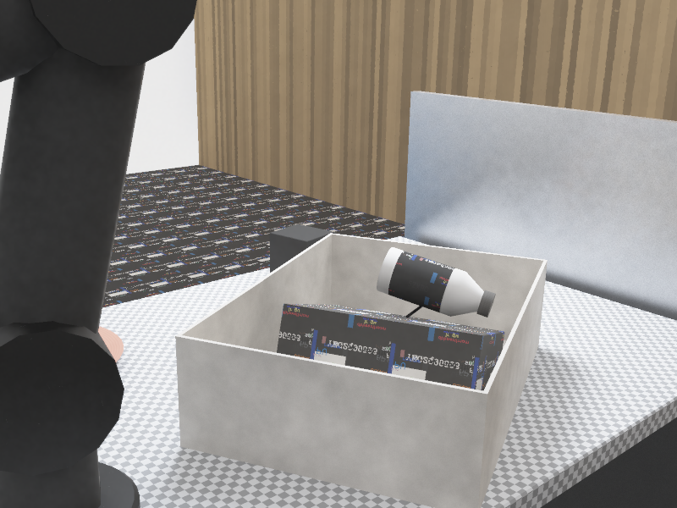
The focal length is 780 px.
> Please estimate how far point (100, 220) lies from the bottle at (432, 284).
Approx. 18 inches
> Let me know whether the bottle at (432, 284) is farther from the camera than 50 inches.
No
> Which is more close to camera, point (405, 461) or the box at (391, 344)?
Point (405, 461)
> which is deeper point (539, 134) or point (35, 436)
Point (539, 134)
